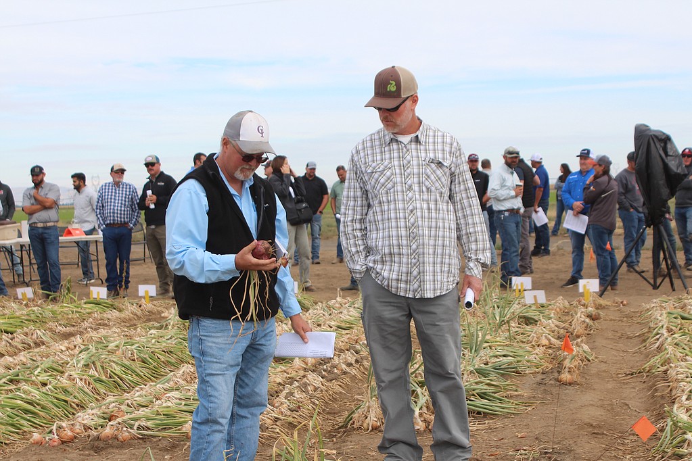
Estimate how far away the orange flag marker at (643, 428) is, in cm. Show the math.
Edge pixels: (637, 420), (651, 435)
True span across the line of sight ≈ 9.4 cm
Apparent span = √((651 - 637)² + (435 - 420)²) = 21 px
Focal length ≈ 780 px
Distance from the camera = focal length · true span / apparent span = 780 · 9.4 / 21 = 349.1 cm
